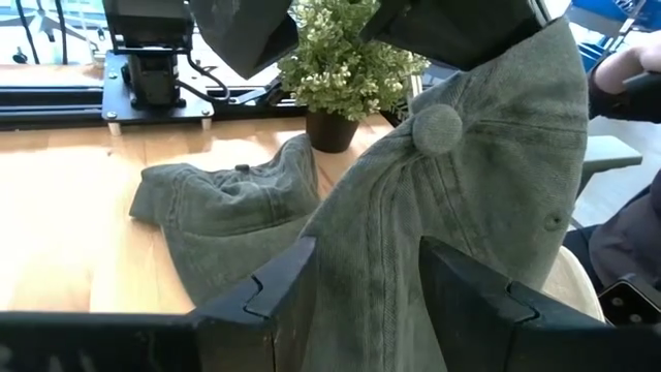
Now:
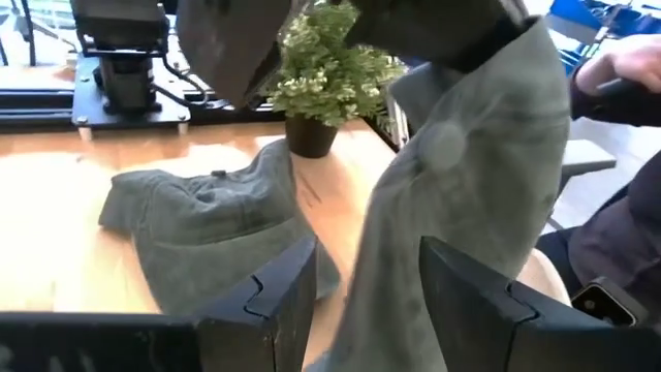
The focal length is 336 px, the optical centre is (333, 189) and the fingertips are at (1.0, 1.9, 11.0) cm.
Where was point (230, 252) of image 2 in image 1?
[256, 244]
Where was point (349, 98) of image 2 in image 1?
[372, 93]
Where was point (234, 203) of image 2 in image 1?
[260, 195]
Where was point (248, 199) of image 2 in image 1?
[273, 192]
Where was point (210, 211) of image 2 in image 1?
[236, 203]
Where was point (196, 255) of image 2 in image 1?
[223, 246]
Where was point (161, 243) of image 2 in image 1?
[189, 234]
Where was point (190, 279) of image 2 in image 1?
[217, 269]
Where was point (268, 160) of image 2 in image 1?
[291, 154]
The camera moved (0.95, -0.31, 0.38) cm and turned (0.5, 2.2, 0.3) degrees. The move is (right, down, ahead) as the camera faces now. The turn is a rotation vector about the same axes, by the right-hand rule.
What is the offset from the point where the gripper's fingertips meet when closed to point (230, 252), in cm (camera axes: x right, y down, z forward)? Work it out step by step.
Same point in image 1: (256, 244)
Lens distortion: small, but the point shifts too little to triangulate reliably
Estimated depth ~ 27.1 cm
Right of the camera = (x - centre x) * depth / focal length = (230 - 333) * 27.1 / 336 = -8.3 cm
Down from the camera = (y - centre y) * depth / focal length = (252 - 189) * 27.1 / 336 = 5.1 cm
From the fingertips = (right, down, depth) - fingertips = (-8.3, 5.1, 27.1) - (1.0, 1.9, 11.0) = (-9.3, 3.2, 16.1) cm
Is that point where the fingertips would close? no
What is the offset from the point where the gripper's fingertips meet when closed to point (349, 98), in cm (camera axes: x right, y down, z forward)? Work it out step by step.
Same point in image 1: (372, 93)
Lens distortion: small
With the camera's turn undone = (372, 93) rotated by (-0.5, -2.2, -0.3) degrees = (358, 96)
Parallax in x = 358 - 349 = 9 px, too small to triangulate
Estimated depth ~ 35.4 cm
Right of the camera = (x - centre x) * depth / focal length = (349 - 333) * 35.4 / 336 = 1.7 cm
Down from the camera = (y - centre y) * depth / focal length = (98 - 189) * 35.4 / 336 = -9.6 cm
From the fingertips = (right, down, depth) - fingertips = (1.7, -9.6, 35.4) - (1.0, 1.9, 11.0) = (0.7, -11.5, 24.4) cm
Is that point where the fingertips would close? no
